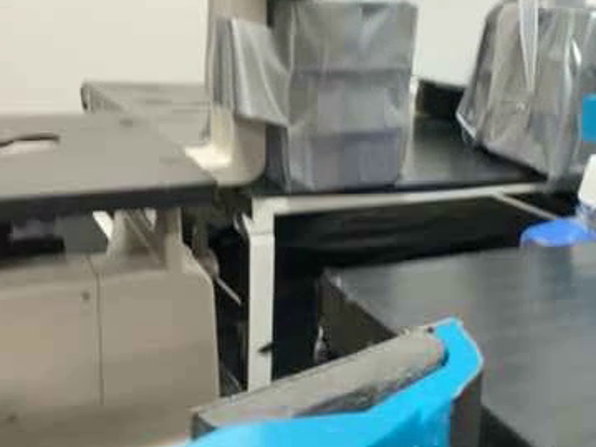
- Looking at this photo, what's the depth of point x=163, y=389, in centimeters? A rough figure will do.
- Looks like 41 cm.
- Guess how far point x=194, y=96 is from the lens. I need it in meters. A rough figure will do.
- Its depth is about 0.80 m.
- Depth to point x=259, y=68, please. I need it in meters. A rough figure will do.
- Point x=259, y=68 sits about 0.41 m away.
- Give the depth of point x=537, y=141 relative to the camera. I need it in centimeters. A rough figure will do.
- Roughly 51 cm from the viewpoint.
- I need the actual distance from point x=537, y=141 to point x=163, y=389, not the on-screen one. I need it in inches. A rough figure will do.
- Just about 12 in.
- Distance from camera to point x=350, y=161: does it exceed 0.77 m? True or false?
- False.
